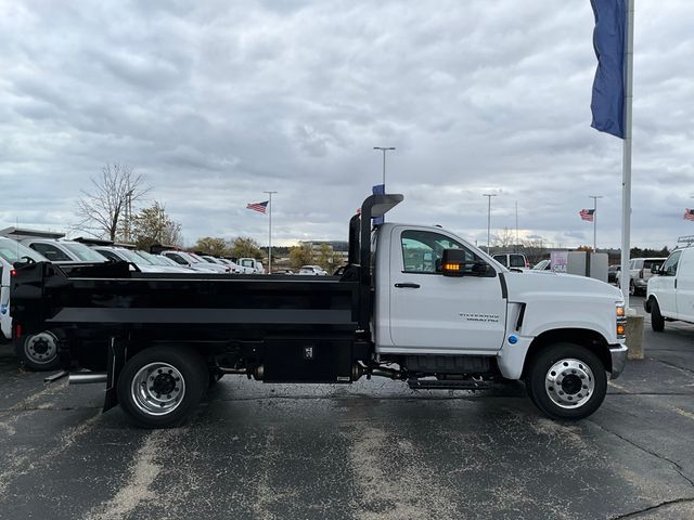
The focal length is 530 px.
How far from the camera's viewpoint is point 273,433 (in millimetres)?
5328

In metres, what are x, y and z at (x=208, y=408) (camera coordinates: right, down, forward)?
(-1.61, 1.74, 6.19)

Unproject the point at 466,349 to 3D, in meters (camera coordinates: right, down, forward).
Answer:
(1.27, 0.95, 5.62)

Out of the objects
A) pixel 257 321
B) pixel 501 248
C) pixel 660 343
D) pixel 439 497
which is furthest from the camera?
pixel 501 248

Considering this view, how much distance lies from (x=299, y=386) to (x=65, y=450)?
314cm

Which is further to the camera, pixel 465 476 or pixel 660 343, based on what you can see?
pixel 660 343

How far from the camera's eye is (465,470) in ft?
14.7

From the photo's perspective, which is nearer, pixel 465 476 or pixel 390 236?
pixel 465 476

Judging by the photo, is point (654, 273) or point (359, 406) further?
point (654, 273)

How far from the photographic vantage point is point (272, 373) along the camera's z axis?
5.45 meters

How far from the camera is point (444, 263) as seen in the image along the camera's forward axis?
548 centimetres

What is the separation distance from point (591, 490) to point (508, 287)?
7.01 feet

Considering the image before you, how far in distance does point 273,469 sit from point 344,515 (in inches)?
37.8

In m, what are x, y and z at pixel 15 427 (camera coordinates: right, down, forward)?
(-3.44, 1.74, 5.51)

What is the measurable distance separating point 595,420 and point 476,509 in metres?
2.72

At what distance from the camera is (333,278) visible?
244 inches

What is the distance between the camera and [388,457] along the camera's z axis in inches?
187

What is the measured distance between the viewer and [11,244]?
9344 millimetres

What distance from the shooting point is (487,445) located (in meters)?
5.06

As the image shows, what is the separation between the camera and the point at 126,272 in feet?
23.3

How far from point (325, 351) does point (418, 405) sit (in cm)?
166

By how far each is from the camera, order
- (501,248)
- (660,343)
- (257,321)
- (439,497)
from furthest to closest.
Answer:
(501,248) > (660,343) > (257,321) > (439,497)

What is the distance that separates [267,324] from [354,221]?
7.29 ft
